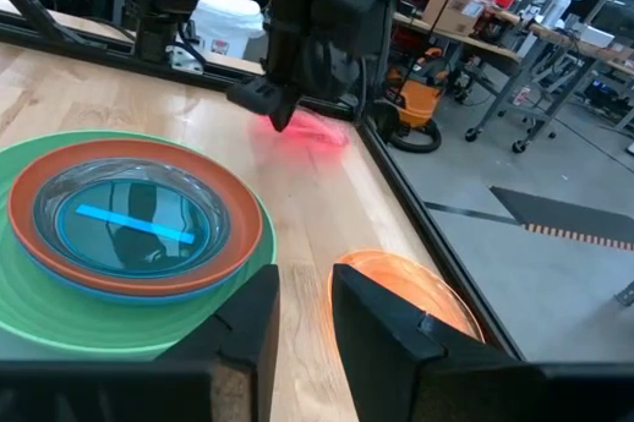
Am I supposed to move up or down in my camera frame to point at the large green plate at (38,308)? -> Shift down, then it points at the large green plate at (38,308).
Is the target, the large green plate at (38,308), left or right of where the fingers are? -> Left!
In the approach direction, what's the distance between the fingertips and the large green plate at (38,308)? -> Around 12.8 cm forward.
Which direction and how far sideways to align the fingertips with the orange plate at (149,149)? -> Close to 12.4 cm left.
Along the gripper's forward direction, how far do the fingertips have left to the orange plate at (149,149)? -> Approximately 28.7 cm.
